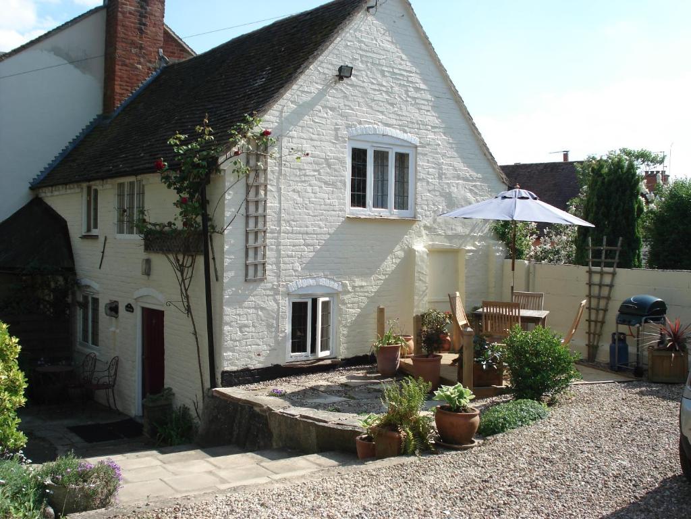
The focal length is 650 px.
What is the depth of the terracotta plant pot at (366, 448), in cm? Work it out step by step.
Endpoints: (365, 434), (365, 460)
Physical size ≈ 29.9 cm
Size in the image = 460 − 434 = 26 px
Distance from the camera = focal length × physical size / size in the image = 650 × 29.9 / 26 = 747.5 cm
